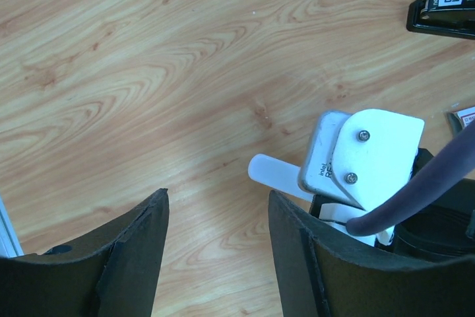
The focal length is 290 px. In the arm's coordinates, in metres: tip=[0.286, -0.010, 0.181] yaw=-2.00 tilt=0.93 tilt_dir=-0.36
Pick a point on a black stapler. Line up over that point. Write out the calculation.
Black stapler: pixel (448, 18)
Where the gripper would land: (231, 182)
Gap right in the image ≈ 0.219 m
Gap up in the image ≈ 0.171 m
Image right, in the arm's axes = (cos(yaw), sin(yaw)) = (cos(-2.00), sin(-2.00)) = (-0.416, -0.909)
Image up, in the arm's axes = (-sin(yaw), cos(yaw)) = (0.909, -0.416)
Move = gap right × image right + gap up × image up = 0.219 × (-0.416, -0.909) + 0.171 × (0.909, -0.416) = (0.064, -0.270) m
Target = tip + move = (0.286, -0.010) + (0.064, -0.270) = (0.350, -0.280) m
Length of the move = √(0.064² + (-0.270)²) = 0.277 m
Lined up before the move (within 0.02 m)? 0.277 ≥ 0.02, so no
